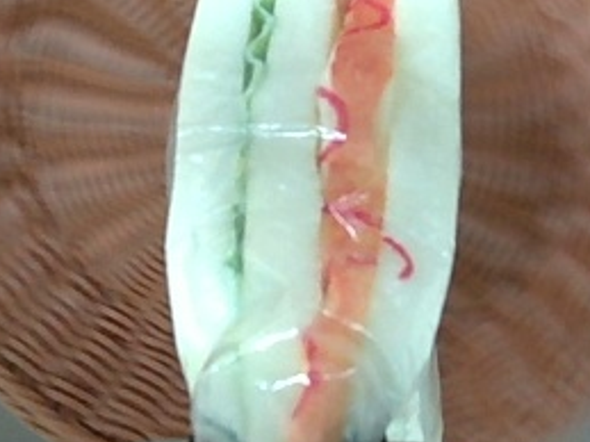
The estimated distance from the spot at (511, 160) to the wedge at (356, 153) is 19cm.
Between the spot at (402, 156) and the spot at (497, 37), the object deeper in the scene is the spot at (497, 37).
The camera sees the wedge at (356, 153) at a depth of 15cm.
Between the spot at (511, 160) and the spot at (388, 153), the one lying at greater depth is the spot at (511, 160).
